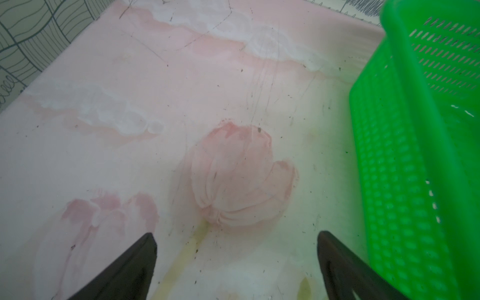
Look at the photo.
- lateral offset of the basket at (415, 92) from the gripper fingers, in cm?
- 12.2 cm right
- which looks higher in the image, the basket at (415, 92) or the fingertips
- the basket at (415, 92)
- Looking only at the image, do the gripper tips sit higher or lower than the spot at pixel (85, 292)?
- higher
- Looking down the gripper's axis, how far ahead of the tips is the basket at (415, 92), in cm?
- ~5.5 cm
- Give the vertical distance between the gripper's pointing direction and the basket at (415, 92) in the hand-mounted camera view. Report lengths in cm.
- 6.7 cm up
